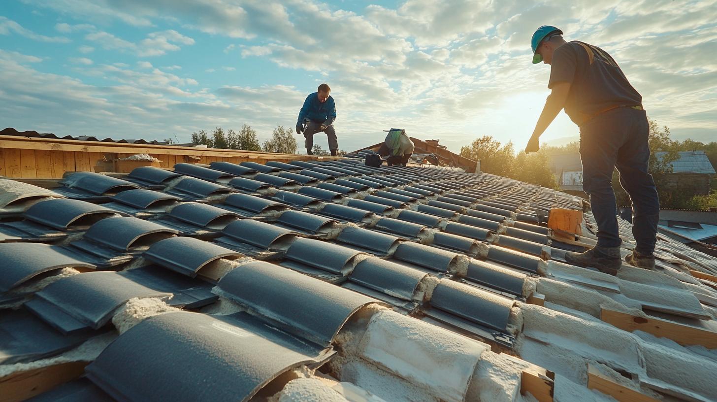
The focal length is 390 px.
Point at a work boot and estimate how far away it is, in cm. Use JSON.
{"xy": [597, 259], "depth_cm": 244.5}
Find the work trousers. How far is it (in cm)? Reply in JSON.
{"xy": [632, 166], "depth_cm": 267.8}
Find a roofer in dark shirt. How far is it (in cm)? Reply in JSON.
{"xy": [601, 142], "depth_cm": 256.4}
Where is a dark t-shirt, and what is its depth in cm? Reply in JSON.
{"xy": [590, 81], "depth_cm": 250.7}
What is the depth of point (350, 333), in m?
1.269
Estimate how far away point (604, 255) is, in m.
2.442
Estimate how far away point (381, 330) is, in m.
1.251
